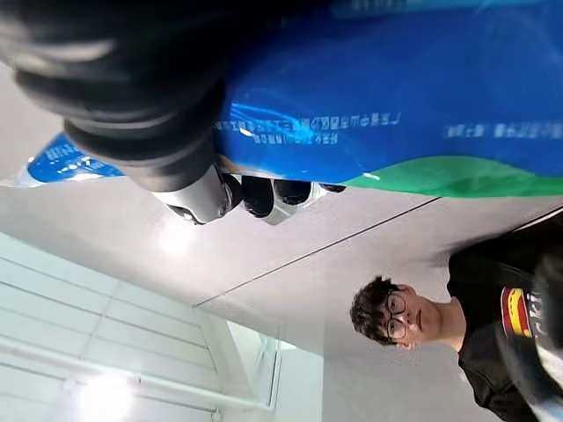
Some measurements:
### Can you tell me whether pixel [458, 185] or pixel [437, 228] is closer to the camera?
Pixel [458, 185]

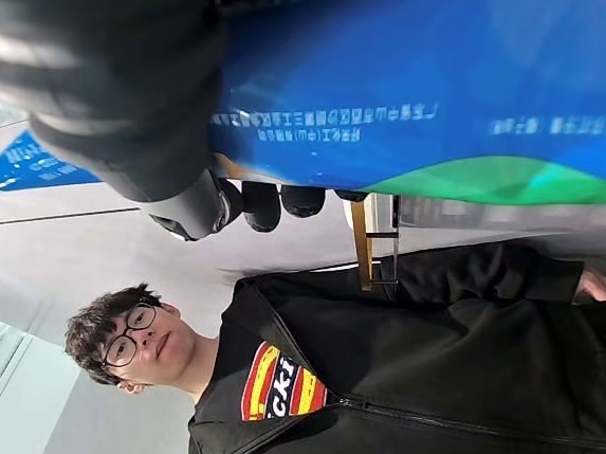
### Can you tell me whether pixel [149, 232] or pixel [299, 90] is closer to the camera?
Pixel [299, 90]

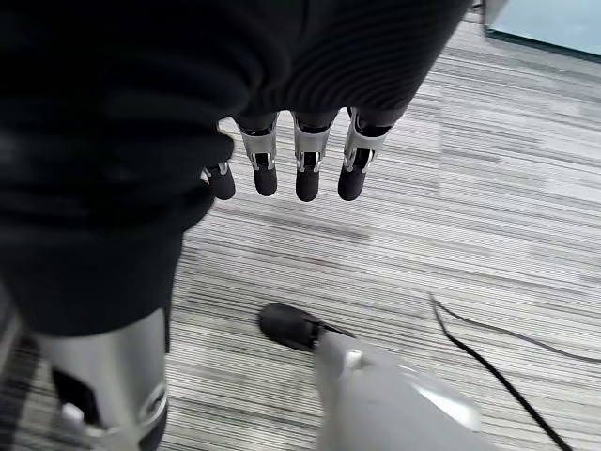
### Can you tell me whether pixel [346, 359] or pixel [359, 396] is closer to the camera?
Pixel [359, 396]

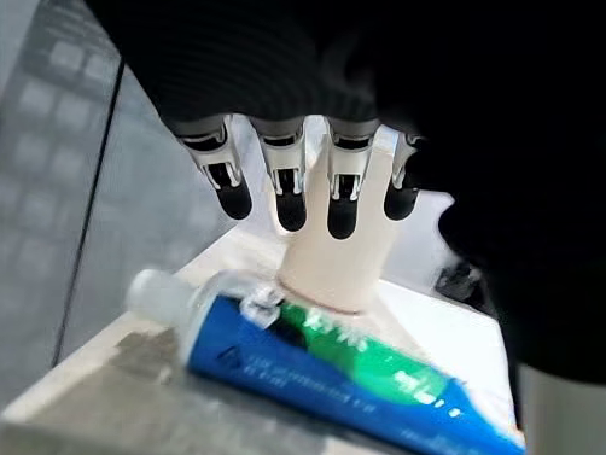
### Can you tell me whether pixel [327, 104] or pixel [354, 257] is closer to the camera?
Pixel [327, 104]

